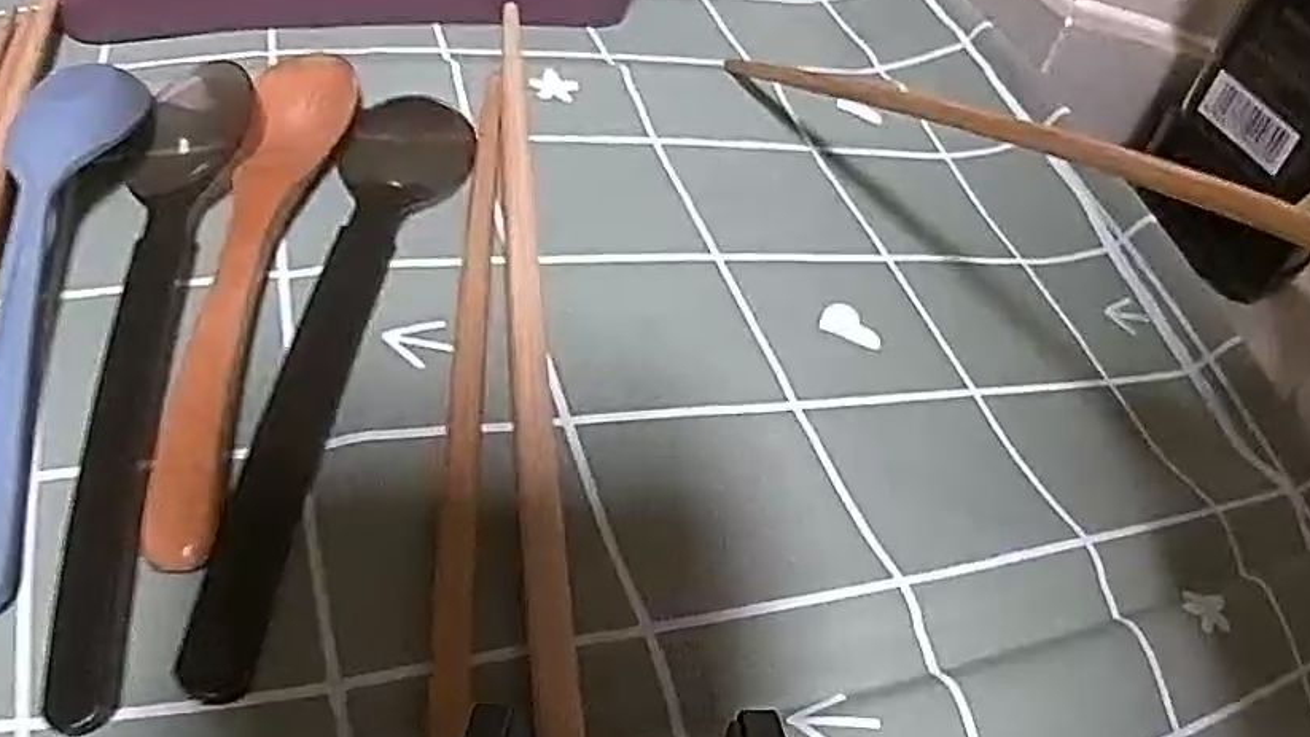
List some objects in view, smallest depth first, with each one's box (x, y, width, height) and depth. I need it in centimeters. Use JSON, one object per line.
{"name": "black spoon", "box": [41, 60, 212, 675], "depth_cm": 20.8}
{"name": "orange spoon", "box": [142, 56, 218, 515], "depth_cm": 21.2}
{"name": "black spoon", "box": [175, 96, 301, 606], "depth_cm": 21.9}

